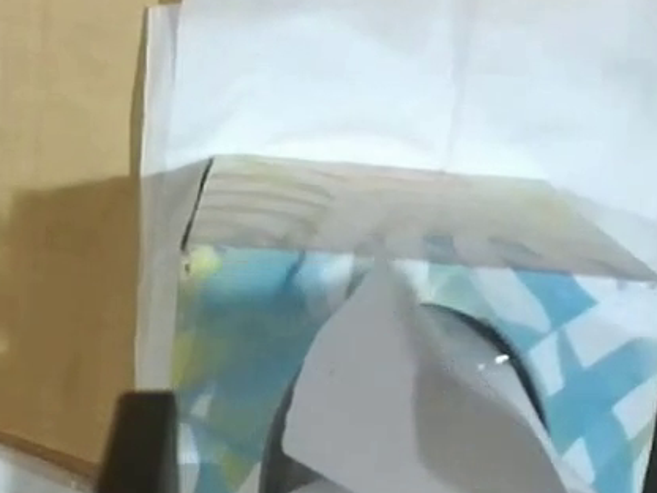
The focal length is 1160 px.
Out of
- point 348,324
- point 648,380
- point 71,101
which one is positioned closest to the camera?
point 348,324

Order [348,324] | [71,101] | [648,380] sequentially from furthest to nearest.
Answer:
[71,101] → [648,380] → [348,324]

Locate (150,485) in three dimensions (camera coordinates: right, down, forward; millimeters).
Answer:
(-20, 27, 129)

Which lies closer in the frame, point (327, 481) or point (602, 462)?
point (327, 481)

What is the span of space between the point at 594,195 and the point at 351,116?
0.276 ft

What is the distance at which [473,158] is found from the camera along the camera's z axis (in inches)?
15.12

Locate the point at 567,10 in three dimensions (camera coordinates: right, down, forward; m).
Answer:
(0.074, -0.073, 0.370)

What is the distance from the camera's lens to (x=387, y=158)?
38.3cm

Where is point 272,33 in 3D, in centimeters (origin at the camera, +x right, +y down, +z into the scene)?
(-1.8, -6.6, 36.6)

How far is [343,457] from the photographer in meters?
0.241

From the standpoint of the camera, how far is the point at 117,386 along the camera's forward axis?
39.7 centimetres

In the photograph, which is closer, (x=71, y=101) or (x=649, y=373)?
(x=649, y=373)

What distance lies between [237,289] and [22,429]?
176 millimetres

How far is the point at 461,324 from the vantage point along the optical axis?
0.261m

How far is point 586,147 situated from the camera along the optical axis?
382 mm

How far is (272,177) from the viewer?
0.342 m

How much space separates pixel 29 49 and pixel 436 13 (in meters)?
0.129

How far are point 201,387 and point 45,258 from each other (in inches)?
5.67

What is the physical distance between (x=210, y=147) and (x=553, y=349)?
0.505ft

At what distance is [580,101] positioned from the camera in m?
0.378

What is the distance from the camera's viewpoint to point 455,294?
0.852 ft

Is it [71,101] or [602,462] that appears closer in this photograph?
[602,462]

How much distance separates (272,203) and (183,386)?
0.065 metres
